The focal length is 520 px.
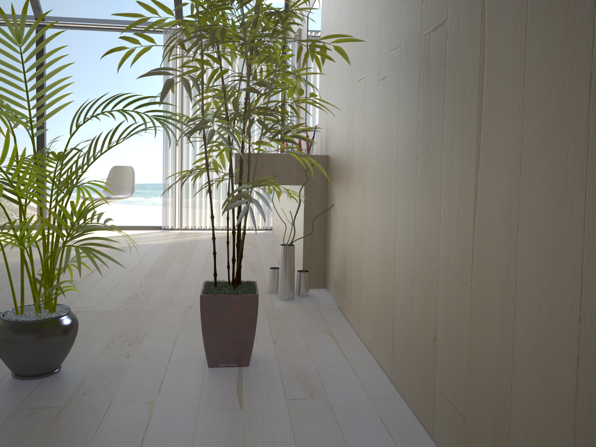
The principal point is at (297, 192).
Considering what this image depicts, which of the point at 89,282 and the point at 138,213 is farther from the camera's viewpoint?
the point at 138,213

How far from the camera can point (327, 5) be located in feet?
10.00

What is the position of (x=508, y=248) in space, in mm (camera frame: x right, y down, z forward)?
(410, 109, 1003)

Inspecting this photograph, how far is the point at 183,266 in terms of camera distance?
3540 mm

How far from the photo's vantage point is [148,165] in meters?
15.3

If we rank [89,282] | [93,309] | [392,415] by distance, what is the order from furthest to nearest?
1. [89,282]
2. [93,309]
3. [392,415]

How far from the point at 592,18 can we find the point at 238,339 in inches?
56.5

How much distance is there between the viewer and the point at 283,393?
1.61 meters

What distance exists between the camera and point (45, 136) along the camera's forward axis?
5.25m

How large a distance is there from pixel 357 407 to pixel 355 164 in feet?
3.51

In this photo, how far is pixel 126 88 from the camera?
1504 cm

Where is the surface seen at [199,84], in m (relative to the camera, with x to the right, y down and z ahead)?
(-0.38, -0.42, 2.00)

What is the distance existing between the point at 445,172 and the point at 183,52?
14.5 feet

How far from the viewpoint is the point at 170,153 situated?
5.29 meters

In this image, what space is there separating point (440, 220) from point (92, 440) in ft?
3.47

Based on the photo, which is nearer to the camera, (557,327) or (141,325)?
(557,327)

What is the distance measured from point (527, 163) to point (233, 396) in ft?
3.68

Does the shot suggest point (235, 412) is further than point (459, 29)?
Yes

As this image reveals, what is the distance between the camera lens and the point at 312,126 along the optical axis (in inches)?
140

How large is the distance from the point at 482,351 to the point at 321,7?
8.66ft

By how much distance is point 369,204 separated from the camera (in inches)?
80.4

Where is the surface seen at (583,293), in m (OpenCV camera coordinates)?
(0.44, 0.15, 0.79)

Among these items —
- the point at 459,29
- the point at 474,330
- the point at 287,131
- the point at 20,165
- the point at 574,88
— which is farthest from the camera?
the point at 287,131
